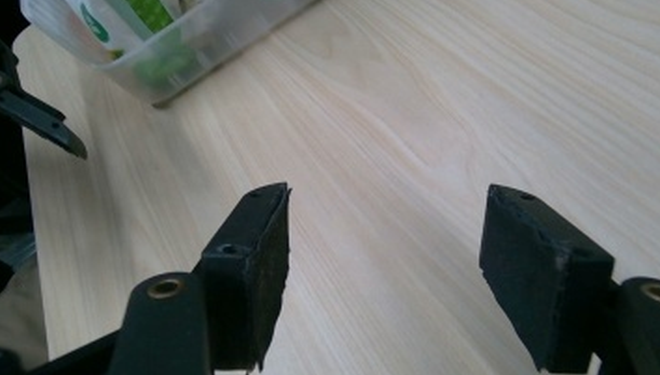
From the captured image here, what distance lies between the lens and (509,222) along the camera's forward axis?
0.286ft

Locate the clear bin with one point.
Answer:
(233, 23)

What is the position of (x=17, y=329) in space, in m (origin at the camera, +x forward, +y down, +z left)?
(0.363, 0.123, 0.271)

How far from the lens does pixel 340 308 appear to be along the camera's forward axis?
18.9 centimetres

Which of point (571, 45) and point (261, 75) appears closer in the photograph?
point (571, 45)

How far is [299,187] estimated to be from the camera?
23.1 centimetres

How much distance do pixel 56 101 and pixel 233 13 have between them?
0.204 meters

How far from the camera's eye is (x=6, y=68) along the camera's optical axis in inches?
8.32

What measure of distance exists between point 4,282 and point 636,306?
63.1 centimetres

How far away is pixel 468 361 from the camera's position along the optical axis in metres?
0.159

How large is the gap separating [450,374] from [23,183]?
1.287 metres

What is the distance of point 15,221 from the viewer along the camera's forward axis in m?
1.178

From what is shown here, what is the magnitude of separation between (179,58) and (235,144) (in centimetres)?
7.7

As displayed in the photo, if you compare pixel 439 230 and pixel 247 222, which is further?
pixel 439 230

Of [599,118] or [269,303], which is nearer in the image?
[269,303]

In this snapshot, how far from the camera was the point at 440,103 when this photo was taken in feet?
0.736

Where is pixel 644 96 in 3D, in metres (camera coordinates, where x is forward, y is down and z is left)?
(0.185, -0.044, -0.150)

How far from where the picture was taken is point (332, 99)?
0.255 m
